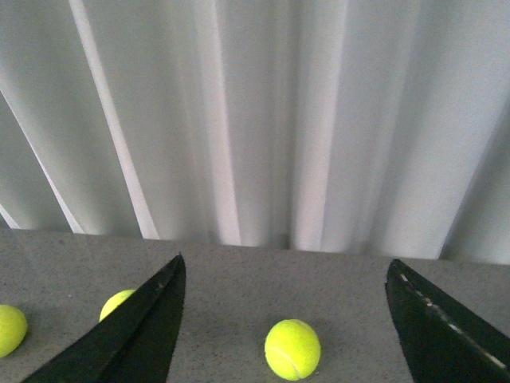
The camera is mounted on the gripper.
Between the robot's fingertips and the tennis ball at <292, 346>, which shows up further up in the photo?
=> In the photo, the robot's fingertips appear further up.
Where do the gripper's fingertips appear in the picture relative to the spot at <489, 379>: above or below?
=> The gripper's fingertips appear above the spot at <489, 379> in the picture.
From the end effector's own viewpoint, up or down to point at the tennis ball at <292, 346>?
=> Should be down.
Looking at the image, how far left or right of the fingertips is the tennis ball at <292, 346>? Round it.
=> It comes to 4cm right.
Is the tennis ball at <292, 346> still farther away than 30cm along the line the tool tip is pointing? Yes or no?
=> no
